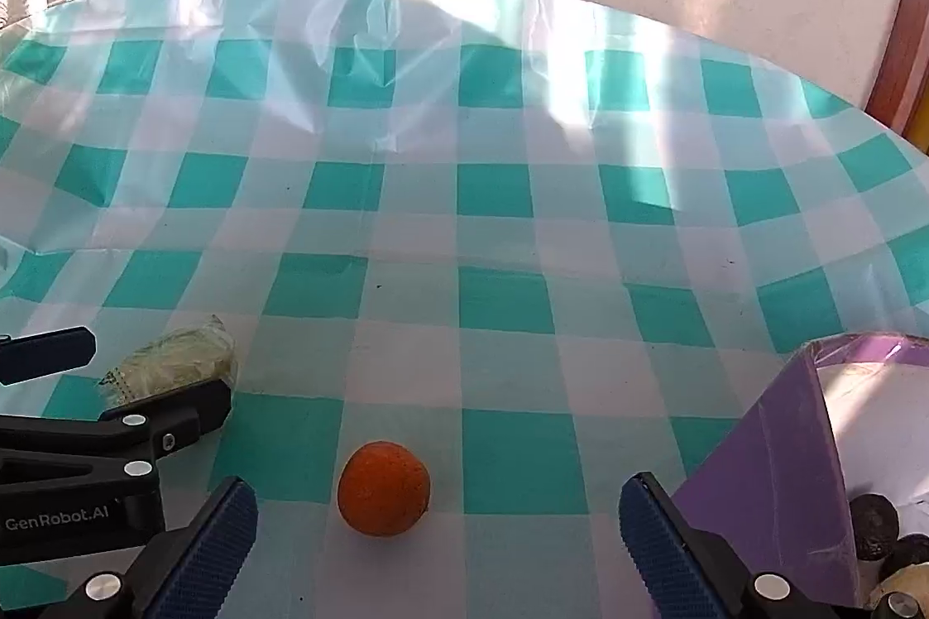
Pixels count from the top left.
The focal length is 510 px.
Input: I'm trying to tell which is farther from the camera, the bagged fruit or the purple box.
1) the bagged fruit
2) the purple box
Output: 1) the bagged fruit
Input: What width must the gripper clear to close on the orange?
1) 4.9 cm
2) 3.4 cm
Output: 2) 3.4 cm
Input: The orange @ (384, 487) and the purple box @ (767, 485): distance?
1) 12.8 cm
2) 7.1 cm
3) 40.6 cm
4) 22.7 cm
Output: 1) 12.8 cm
